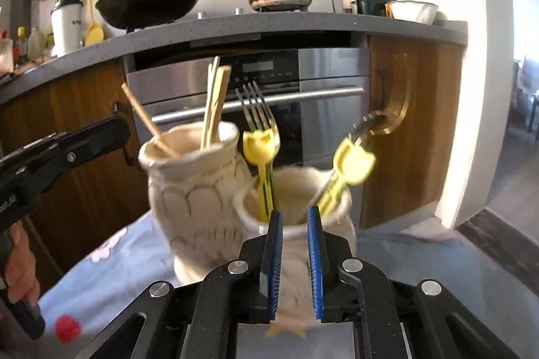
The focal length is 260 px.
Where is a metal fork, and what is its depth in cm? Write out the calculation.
Position in the image: (262, 141)
Opposite edges: (244, 154), (279, 149)
Size in the image = √((279 - 244)² + (154 - 149)²) = 35 px
True size ≈ 2.7 cm
Depth = focal length × true size / size in the image = 260 × 2.7 / 35 = 20.1 cm
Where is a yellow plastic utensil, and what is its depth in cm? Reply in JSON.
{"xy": [95, 32], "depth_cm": 71.7}
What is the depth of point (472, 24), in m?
0.651
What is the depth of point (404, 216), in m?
0.944
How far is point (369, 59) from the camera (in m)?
0.627
